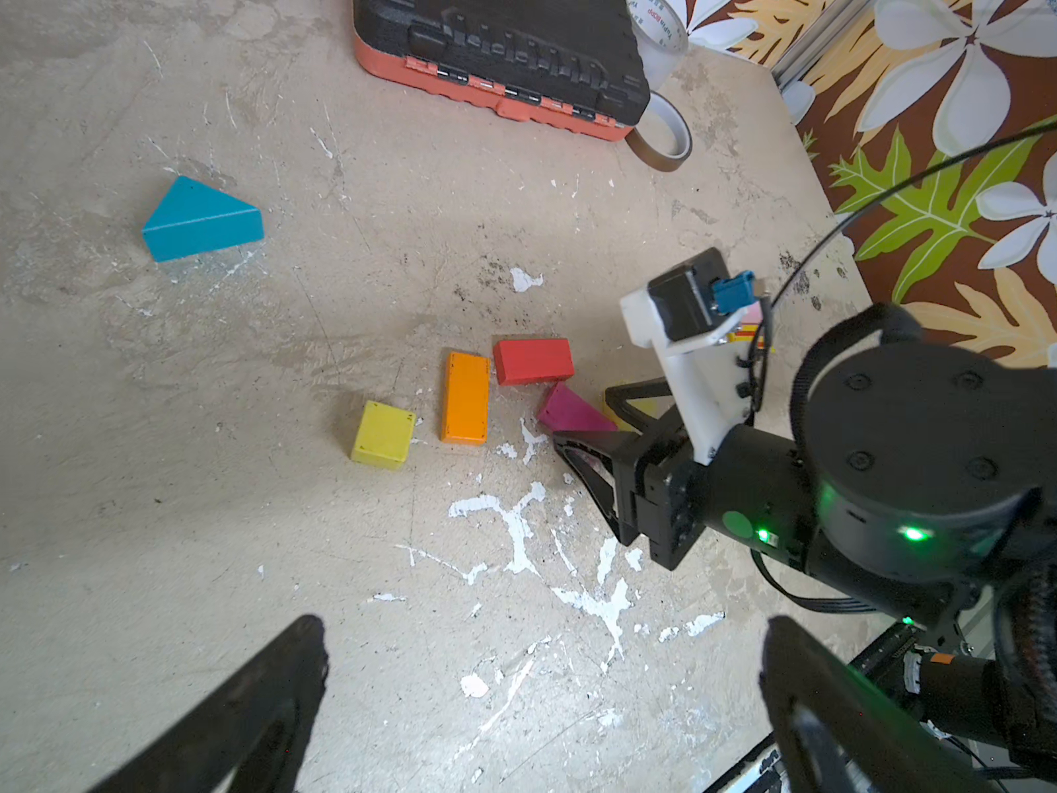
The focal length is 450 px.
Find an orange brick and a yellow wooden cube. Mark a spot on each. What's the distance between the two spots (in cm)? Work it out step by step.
Orange brick: at (464, 425), depth ~ 29.8 cm
Yellow wooden cube: at (381, 447), depth ~ 25.7 cm
Gap in the image plane ~ 4.1 cm
Depth gap = 29.8 - 25.7 = 4.1 cm
Total distance = sqrt(gap in the image plane**2 + depth gap**2) = sqrt(4.1**2 + 4.1**2) = 5.8 cm
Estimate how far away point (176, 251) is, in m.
0.259
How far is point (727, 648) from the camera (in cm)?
35.6
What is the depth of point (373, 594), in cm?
26.0
